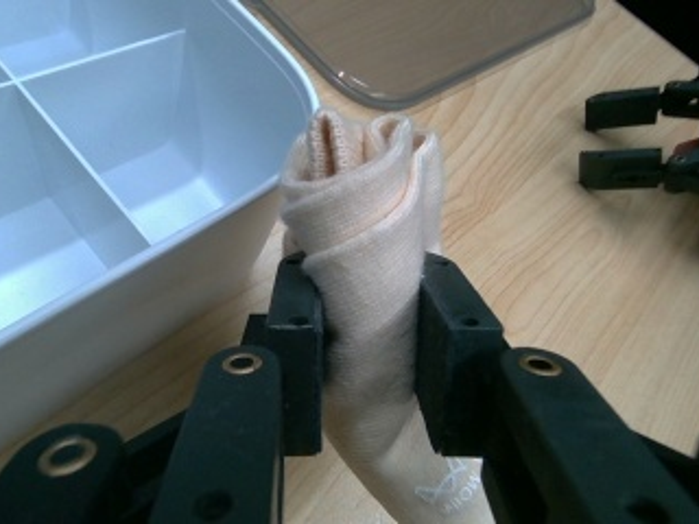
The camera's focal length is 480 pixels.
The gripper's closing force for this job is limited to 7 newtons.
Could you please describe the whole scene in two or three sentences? A black gripper is holding a rolled-up, pale beige piece of fabric above a light wooden surface. To the left is a white container divided into compartments, and a translucent lid-like panel lies behind the fabric. At the right edge, the black fingers of what looks like another gripper are partly in view.
what depth is the spot at [531, 380] at
(in m) Just the number. 0.067
how much farther is the spot at [3, 230] compared to the white box @ [215, 234]
(in m) Just the number. 0.047
What depth would a depth sensor at the camera report for the spot at [178, 164]? (in m) Just the number. 0.199
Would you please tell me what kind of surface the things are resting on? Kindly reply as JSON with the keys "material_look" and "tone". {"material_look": "wood grain", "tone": "light"}
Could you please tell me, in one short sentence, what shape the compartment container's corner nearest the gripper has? The corner is rounded.
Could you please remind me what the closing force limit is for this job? 7 newtons
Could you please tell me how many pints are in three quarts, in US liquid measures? There are six pints in three quarts.
